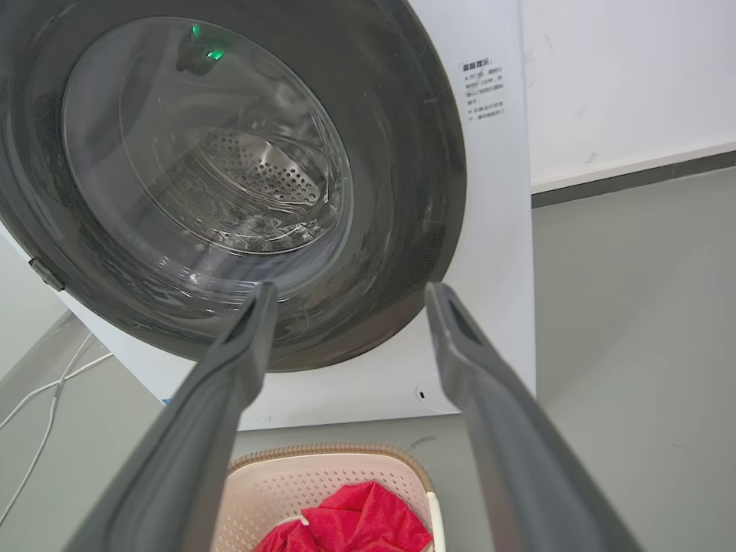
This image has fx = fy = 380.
For point <271, 103> and point <241, 220>, which is farther from the camera? Answer in JSON. -> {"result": "point <241, 220>"}
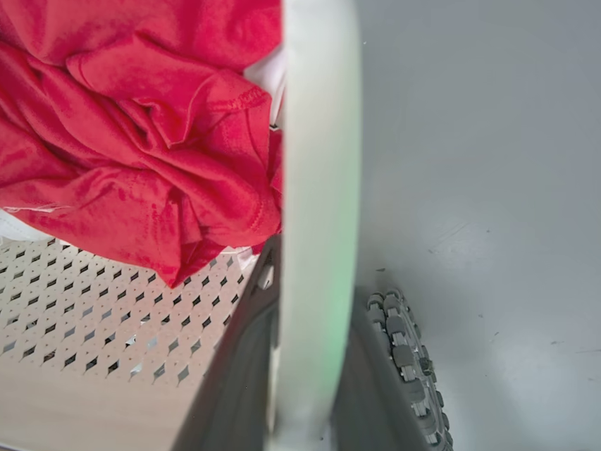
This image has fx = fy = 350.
For point <542, 99> and point <112, 91>, which is farther from the camera? Answer in JSON. -> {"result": "point <542, 99>"}
